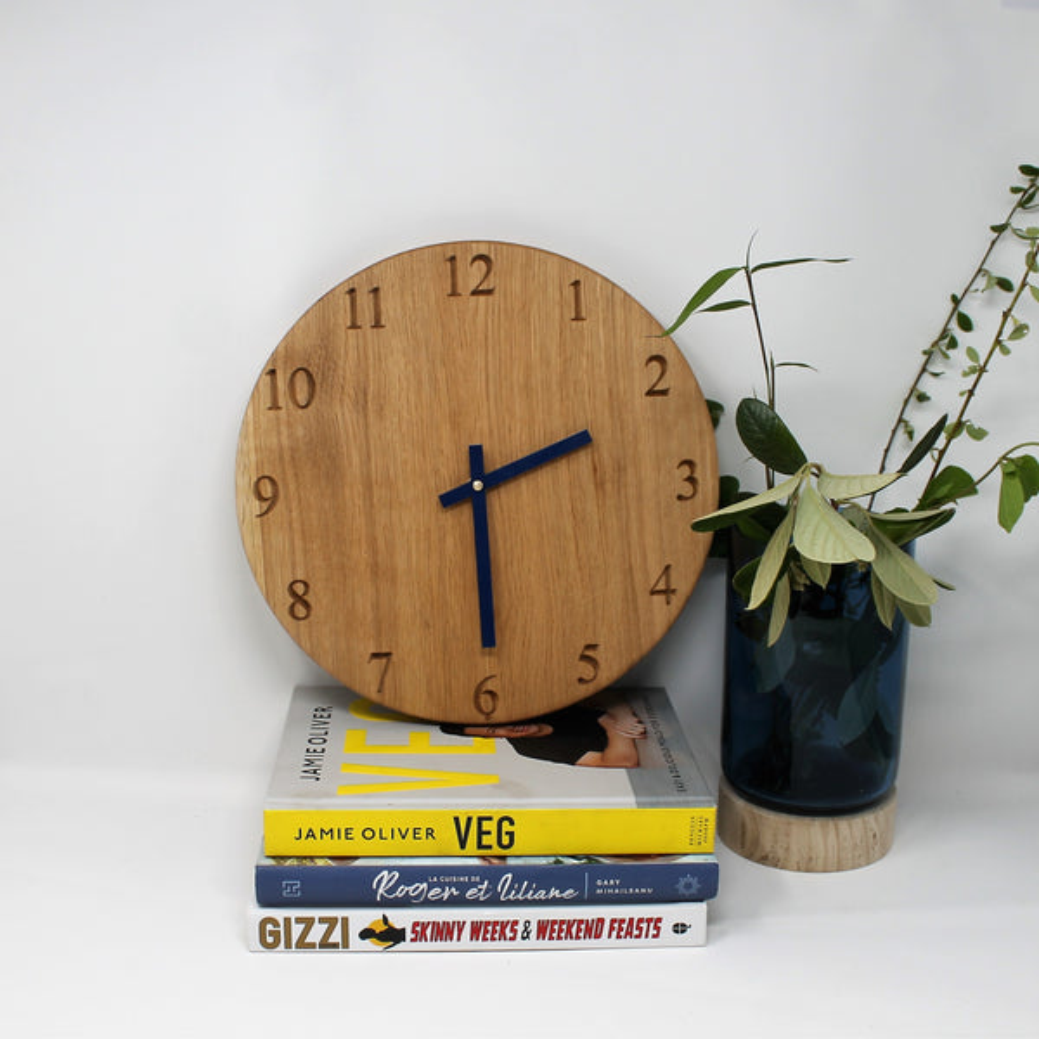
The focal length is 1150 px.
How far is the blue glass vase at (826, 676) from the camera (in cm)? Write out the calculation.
Endpoints: (835, 568), (835, 815)
Real span ≈ 22.3 cm
Span in pixels = 815 − 568 = 247 px
Distance from the camera = focal length × real span / span in pixels = 1150 × 22.3 / 247 = 103.8 cm
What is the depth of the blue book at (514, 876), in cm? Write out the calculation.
Endpoints: (252, 882), (718, 879)
Real span ≈ 37.0 cm
Span in pixels = √((718 − 252)² + (882 − 879)²) = 466 px
Distance from the camera = focal length × real span / span in pixels = 1150 × 37.0 / 466 = 91.3 cm
